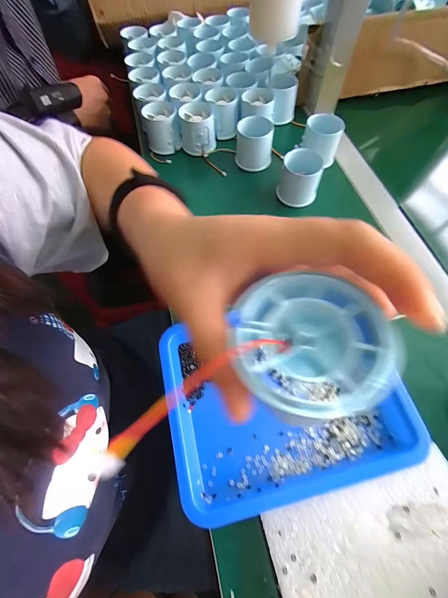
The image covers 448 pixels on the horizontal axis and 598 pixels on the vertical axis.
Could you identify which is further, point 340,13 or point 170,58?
point 170,58

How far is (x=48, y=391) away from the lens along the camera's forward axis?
18.3cm

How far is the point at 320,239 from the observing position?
100 mm

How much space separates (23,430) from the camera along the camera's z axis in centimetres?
16.1

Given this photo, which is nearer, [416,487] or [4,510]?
[4,510]

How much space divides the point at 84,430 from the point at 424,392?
0.334m

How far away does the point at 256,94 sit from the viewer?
429 mm

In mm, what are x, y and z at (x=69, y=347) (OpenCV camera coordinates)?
(-126, 40, 212)

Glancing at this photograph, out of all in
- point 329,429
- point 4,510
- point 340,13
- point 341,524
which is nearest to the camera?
point 4,510

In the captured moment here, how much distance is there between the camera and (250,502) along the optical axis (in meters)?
0.207

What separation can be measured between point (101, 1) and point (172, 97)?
45.7 centimetres

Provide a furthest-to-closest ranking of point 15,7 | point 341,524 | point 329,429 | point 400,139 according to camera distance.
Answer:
point 400,139 > point 15,7 > point 329,429 > point 341,524

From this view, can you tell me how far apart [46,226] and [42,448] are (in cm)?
15.9

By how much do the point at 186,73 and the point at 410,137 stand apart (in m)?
0.476

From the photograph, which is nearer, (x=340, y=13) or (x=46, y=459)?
(x=46, y=459)

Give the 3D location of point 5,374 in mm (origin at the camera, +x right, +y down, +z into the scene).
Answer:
(-133, 47, 159)

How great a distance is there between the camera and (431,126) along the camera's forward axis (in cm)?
55.0

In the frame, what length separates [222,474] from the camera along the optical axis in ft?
0.766

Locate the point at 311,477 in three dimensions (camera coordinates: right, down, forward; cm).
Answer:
(7.5, 15.5, 22.0)

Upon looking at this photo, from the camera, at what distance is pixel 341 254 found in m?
0.097

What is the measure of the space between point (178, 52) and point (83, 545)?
0.695 metres

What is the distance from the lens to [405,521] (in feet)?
0.652

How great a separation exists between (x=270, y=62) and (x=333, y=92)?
0.120 meters
